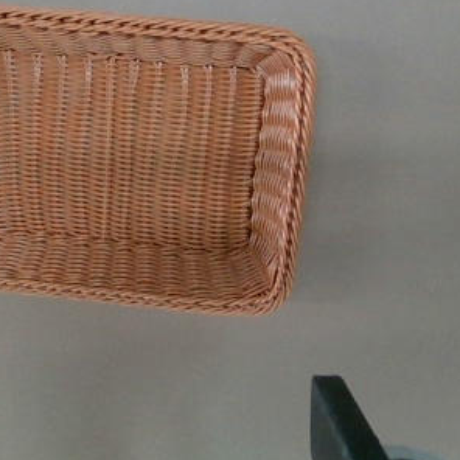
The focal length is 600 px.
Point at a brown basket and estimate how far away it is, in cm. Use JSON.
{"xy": [98, 22], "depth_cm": 44.4}
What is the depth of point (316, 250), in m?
0.567
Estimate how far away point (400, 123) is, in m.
0.533
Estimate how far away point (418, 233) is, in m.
0.557
